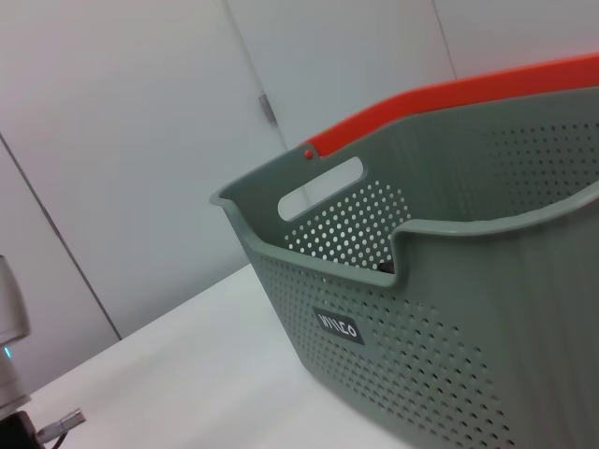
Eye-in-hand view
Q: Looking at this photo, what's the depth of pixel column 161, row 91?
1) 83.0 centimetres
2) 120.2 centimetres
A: 1
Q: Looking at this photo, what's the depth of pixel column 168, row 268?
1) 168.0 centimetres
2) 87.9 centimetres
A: 2
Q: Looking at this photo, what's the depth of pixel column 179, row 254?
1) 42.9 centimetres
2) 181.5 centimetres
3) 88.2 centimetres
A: 3
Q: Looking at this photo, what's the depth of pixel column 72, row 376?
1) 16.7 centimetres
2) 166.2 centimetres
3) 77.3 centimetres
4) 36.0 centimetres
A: 3
